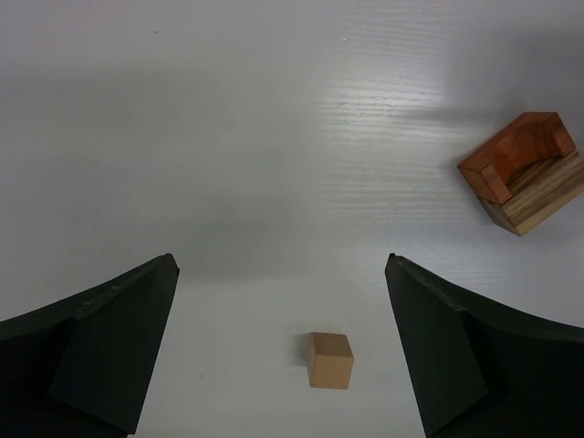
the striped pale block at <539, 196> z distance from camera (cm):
23.6
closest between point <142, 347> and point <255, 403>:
point <142, 347>
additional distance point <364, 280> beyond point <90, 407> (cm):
18.7
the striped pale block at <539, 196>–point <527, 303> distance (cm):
10.7
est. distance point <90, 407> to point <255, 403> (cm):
24.0
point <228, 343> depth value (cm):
28.3
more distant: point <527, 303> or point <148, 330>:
point <527, 303>
